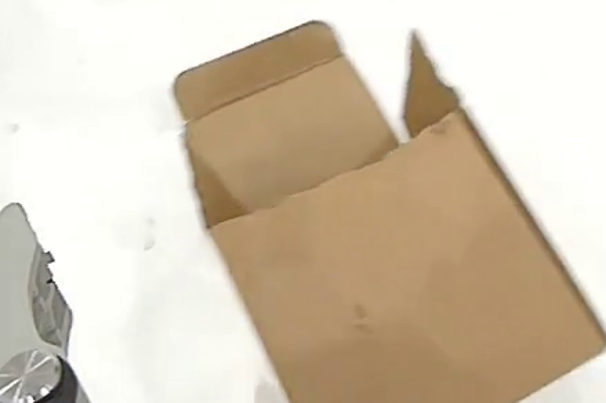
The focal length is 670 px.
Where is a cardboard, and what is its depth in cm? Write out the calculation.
Pixel: (409, 301)
Endpoints: (244, 299), (491, 157)
Apparent span = √((491 − 244)² + (299 − 157)²) = 285 px
True span ≈ 8.2 cm
Depth = focal length × true span ÷ apparent span = 670 × 8.2 ÷ 285 = 19.3 cm
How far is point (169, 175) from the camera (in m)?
0.279
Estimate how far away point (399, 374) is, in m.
0.176
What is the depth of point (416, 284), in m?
0.185
